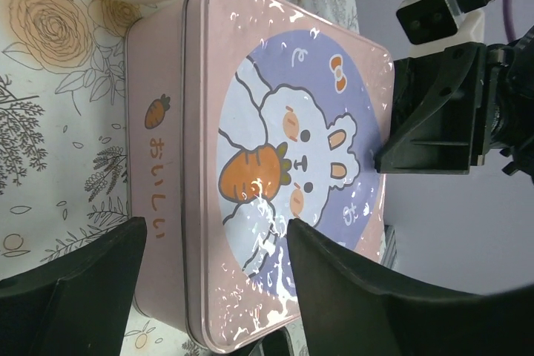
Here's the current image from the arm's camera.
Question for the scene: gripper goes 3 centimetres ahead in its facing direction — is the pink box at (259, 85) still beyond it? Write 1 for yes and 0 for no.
1
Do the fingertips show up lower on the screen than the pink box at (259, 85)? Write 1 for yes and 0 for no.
1
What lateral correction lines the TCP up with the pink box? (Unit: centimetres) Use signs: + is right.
2.0
